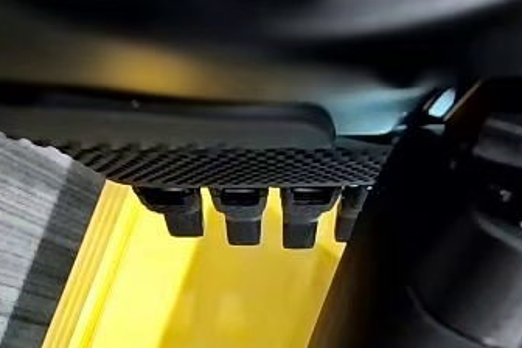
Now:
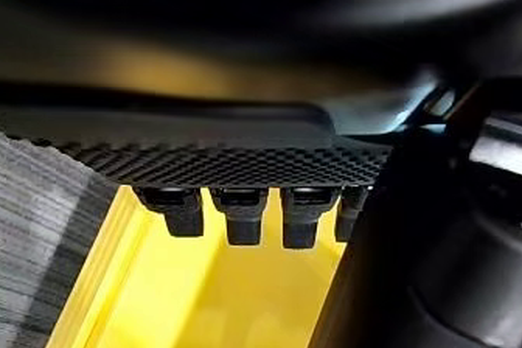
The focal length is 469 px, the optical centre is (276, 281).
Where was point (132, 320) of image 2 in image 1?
[125, 307]
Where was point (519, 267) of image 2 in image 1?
on the gripper
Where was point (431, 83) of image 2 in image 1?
on the gripper
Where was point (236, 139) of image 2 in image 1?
on the gripper
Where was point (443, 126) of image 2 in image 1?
on the gripper
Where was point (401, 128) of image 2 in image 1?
on the gripper
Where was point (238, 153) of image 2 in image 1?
on the gripper
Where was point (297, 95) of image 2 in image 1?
on the gripper
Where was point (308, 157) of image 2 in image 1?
on the gripper
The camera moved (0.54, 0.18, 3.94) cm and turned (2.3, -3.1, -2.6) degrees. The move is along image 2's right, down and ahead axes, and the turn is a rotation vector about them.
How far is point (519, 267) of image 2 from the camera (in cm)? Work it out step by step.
Match in image 1: it moves with the camera, so can't triangulate
Depth ≈ 5.1 cm
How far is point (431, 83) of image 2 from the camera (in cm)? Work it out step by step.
Match in image 1: it moves with the camera, so can't triangulate
Depth ≈ 5.1 cm
